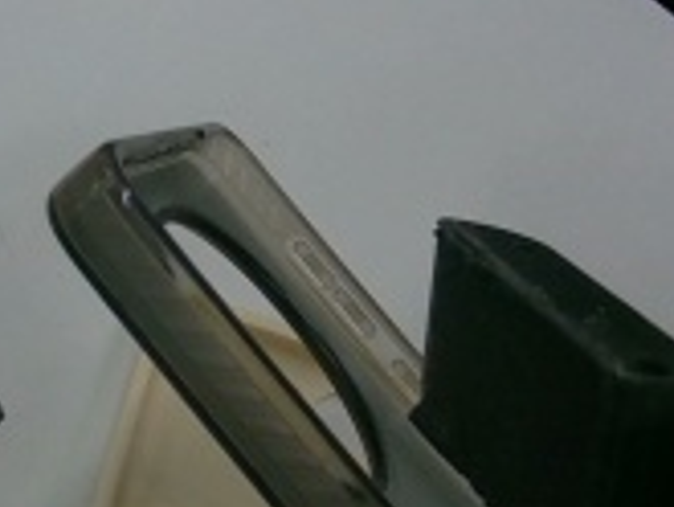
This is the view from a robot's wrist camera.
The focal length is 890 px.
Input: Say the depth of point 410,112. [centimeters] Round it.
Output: It's roughly 34 centimeters from the lens.
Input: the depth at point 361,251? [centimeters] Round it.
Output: The depth is 30 centimeters.
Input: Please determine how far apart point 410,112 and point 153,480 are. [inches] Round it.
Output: It comes to 7 inches.
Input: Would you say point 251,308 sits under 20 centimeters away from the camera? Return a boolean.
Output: false
